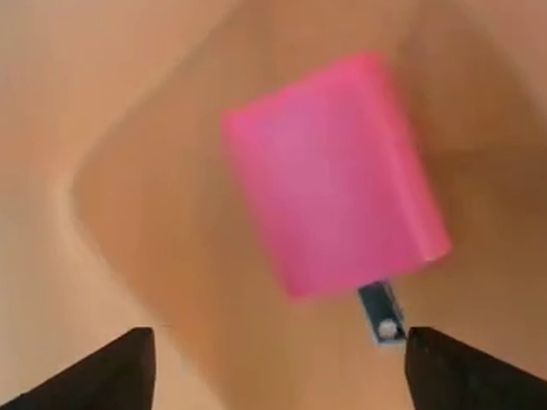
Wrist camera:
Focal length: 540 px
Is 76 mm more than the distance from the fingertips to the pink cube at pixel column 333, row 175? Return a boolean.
true

